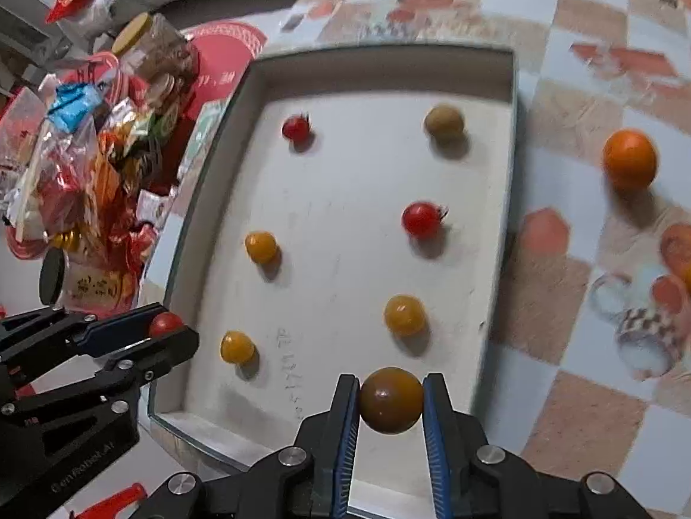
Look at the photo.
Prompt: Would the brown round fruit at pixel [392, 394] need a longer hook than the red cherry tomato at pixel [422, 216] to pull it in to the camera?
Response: No

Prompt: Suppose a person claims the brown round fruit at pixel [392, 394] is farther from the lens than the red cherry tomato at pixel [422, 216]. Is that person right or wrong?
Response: Wrong

